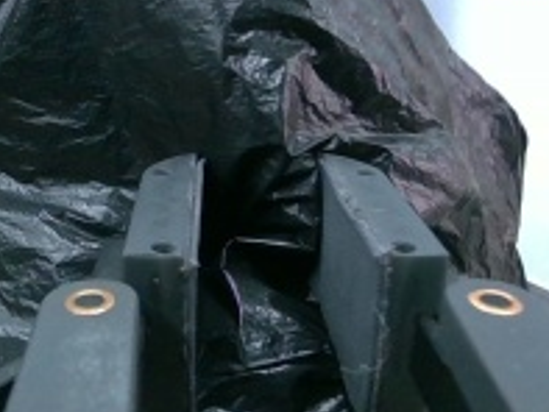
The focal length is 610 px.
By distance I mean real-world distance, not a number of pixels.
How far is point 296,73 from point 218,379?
71 millimetres

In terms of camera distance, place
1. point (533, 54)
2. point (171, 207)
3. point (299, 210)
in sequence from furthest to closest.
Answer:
point (533, 54) > point (299, 210) > point (171, 207)

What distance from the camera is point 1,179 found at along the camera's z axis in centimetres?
14.9

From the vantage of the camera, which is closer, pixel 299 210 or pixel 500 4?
pixel 299 210

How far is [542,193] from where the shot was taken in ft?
5.489

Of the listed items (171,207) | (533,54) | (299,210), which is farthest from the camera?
(533,54)

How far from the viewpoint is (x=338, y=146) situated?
14.0cm

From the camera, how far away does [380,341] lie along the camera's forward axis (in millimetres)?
88

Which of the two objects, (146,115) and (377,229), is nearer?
(377,229)

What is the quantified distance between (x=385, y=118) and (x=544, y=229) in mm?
1687

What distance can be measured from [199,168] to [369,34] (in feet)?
0.221

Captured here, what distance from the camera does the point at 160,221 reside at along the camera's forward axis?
91mm

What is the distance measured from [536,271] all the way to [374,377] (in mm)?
1808

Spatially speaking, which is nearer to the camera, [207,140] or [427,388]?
[427,388]

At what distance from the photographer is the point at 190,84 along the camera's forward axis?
0.139m

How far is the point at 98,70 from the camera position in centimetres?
14.9

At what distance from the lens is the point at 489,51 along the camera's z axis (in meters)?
1.679

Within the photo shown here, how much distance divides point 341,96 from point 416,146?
0.022 m

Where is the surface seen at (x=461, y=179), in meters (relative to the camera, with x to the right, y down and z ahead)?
(0.046, -0.007, 0.156)

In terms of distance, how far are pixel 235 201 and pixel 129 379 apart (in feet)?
0.257

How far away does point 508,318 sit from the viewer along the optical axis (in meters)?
0.075

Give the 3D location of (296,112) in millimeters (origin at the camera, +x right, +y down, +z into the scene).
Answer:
(5, -21, 137)

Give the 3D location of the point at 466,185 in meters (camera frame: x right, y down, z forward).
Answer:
(0.048, -0.006, 0.158)
